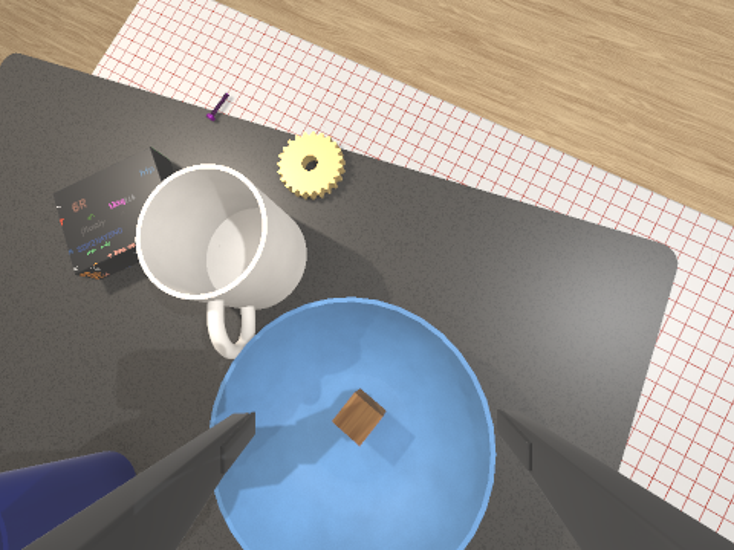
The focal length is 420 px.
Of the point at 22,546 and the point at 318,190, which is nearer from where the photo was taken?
the point at 22,546

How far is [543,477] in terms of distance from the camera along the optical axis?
11.6cm

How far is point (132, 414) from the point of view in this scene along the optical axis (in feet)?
1.09

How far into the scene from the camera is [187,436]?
322 mm

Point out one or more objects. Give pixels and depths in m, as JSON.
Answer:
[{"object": "bowl", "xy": [337, 480], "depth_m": 0.297}, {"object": "cup", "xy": [12, 503], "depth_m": 0.227}, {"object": "box", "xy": [109, 213], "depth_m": 0.331}, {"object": "mug", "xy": [217, 245], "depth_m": 0.339}, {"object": "block", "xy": [360, 416], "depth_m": 0.278}, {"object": "gear", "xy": [308, 153], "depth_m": 0.332}]

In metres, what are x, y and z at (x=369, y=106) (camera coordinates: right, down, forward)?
(0.002, -0.140, 0.343)

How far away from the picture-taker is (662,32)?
1044mm

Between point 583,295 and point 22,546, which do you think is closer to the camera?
point 22,546

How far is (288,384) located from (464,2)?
121.9 centimetres

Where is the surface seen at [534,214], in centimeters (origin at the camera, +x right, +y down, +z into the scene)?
(12.6, -4.6, 31.0)

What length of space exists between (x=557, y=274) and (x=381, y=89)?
0.20 metres

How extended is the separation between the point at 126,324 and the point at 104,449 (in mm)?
98

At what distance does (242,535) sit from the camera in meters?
0.26

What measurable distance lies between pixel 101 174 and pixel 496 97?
3.289 feet

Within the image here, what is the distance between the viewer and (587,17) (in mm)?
1079

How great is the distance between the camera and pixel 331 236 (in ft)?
1.08

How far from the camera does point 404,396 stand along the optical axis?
29.9 cm
